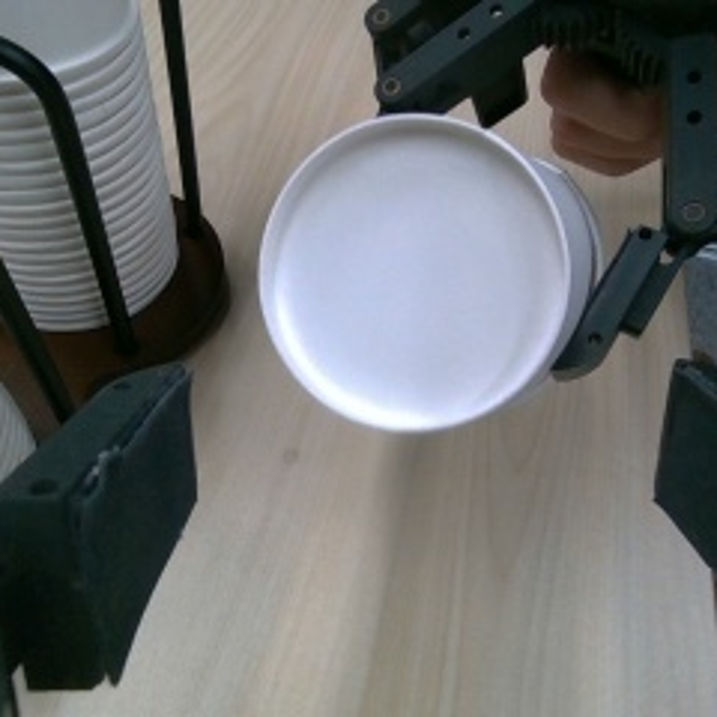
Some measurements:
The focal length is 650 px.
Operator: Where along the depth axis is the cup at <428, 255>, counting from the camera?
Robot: about 0.111 m
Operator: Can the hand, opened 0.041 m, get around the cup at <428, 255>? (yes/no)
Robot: no
